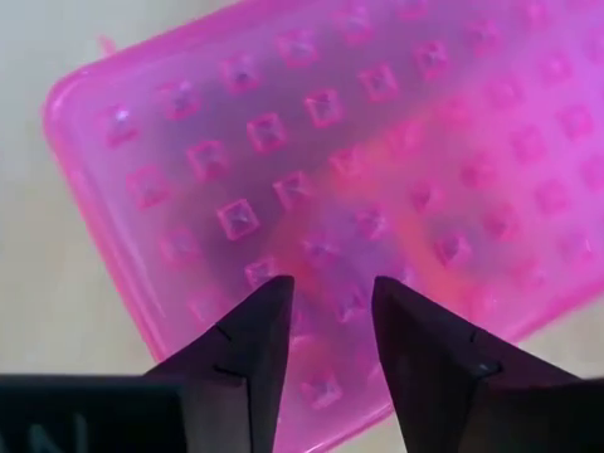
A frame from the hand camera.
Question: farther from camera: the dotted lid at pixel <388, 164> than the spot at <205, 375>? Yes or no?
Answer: Yes.

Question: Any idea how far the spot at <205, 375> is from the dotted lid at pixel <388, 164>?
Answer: 111 millimeters.

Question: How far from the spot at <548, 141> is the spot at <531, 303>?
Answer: 64 millimeters.

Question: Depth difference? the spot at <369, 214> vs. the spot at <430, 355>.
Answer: 79 millimeters.

